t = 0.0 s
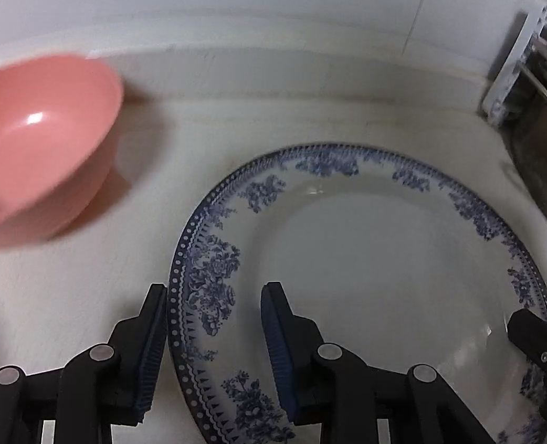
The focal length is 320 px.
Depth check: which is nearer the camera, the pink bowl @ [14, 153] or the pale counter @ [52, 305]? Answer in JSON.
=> {"value": "pale counter"}
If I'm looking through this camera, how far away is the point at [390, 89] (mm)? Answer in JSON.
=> {"value_mm": 246}
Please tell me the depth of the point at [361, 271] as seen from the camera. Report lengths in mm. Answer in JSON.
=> {"value_mm": 141}
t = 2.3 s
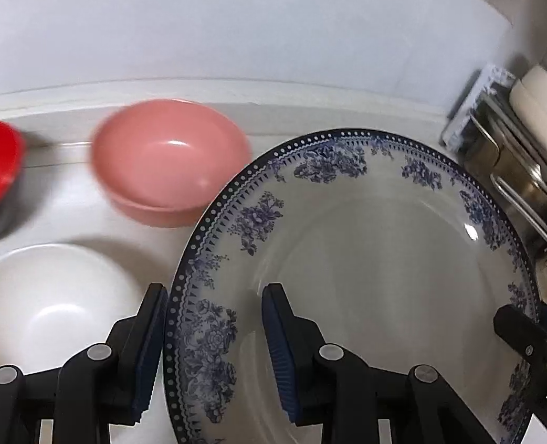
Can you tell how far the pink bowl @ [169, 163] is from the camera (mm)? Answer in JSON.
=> {"value_mm": 259}
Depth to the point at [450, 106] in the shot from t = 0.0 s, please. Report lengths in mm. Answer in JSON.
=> {"value_mm": 279}
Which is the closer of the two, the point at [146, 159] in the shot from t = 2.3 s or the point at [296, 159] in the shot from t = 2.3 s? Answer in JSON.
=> {"value": "point at [296, 159] in the shot from t = 2.3 s"}
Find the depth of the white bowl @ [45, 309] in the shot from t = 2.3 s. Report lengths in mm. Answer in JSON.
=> {"value_mm": 163}
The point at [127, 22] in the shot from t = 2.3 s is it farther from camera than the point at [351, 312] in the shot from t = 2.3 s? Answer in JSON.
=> {"value": true}
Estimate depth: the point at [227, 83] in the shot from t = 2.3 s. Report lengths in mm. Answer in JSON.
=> {"value_mm": 285}
